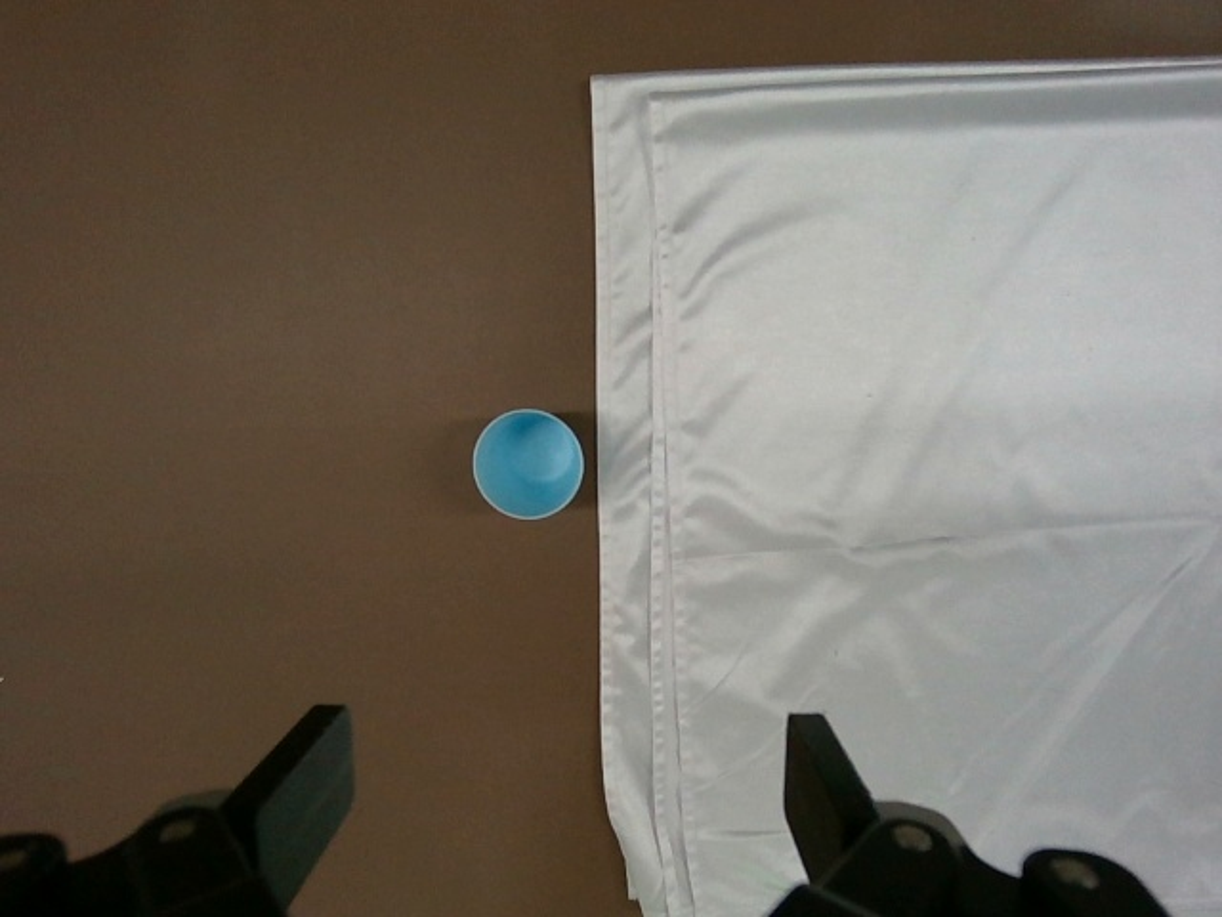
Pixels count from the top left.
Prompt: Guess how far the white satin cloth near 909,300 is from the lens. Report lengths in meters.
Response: Around 0.573 meters

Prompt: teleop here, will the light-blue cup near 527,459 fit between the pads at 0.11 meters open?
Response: Yes

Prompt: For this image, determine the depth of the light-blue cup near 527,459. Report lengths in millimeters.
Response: Around 595 millimeters

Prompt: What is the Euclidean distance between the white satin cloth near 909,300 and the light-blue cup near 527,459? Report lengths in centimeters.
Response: Around 32.4 centimeters

